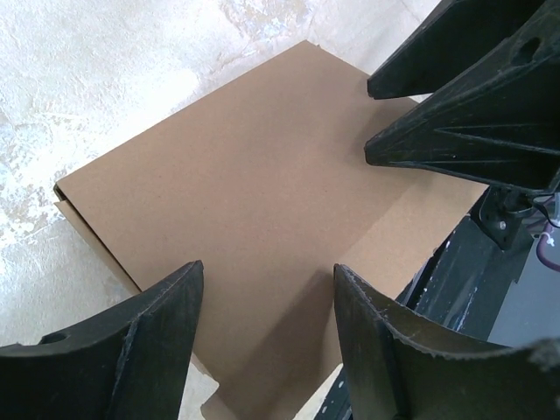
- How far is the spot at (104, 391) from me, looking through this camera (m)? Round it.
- The estimated depth of the spot at (104, 391) from the camera is 0.07 metres.
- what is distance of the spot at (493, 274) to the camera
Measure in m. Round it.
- The range from the camera to the spot at (493, 274) is 0.38 metres.
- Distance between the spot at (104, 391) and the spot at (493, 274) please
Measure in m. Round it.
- Between the spot at (104, 391) and the spot at (493, 274), the distance is 0.42 metres.
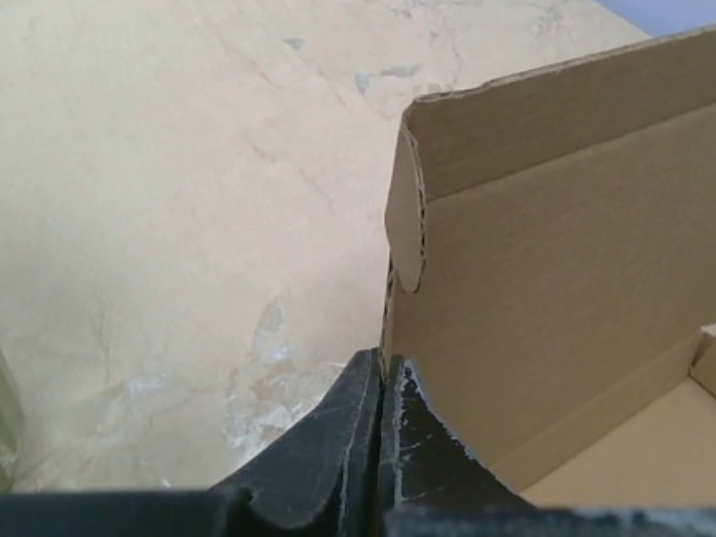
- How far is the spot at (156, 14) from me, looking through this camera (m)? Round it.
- The estimated depth of the spot at (156, 14) from the camera is 0.55 metres.
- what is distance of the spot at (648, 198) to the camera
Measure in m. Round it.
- The range from the camera to the spot at (648, 198) is 0.19 metres.
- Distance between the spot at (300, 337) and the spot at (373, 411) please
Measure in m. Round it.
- Between the spot at (300, 337) and the spot at (373, 411), the distance is 0.29 metres.
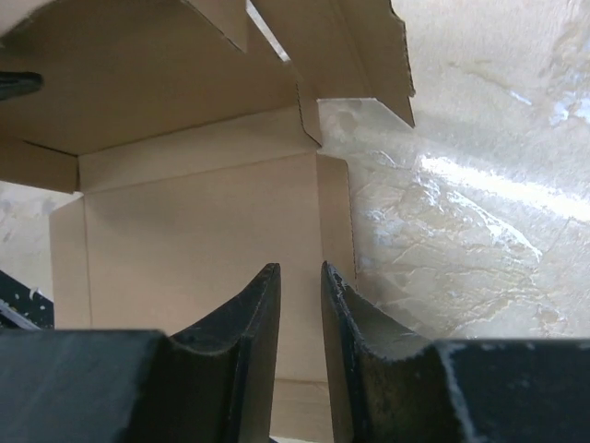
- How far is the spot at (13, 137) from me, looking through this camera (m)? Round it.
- The estimated depth of the spot at (13, 137) from the camera is 0.22 metres.
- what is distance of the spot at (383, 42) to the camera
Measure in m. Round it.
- The range from the camera to the spot at (383, 42) is 0.14 metres.
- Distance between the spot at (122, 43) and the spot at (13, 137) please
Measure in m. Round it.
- Between the spot at (122, 43) and the spot at (13, 137), the distance is 0.13 metres.
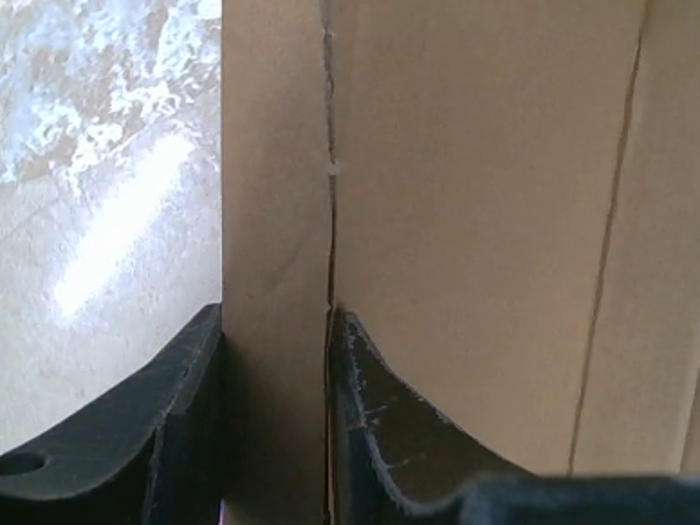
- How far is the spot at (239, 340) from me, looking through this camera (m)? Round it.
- The estimated depth of the spot at (239, 340) from the camera is 0.12 metres.
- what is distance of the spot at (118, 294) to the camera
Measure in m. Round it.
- The range from the camera to the spot at (118, 294) is 0.21 metres.
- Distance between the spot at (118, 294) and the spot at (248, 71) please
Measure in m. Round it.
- Between the spot at (118, 294) and the spot at (248, 71), the distance is 0.13 metres.
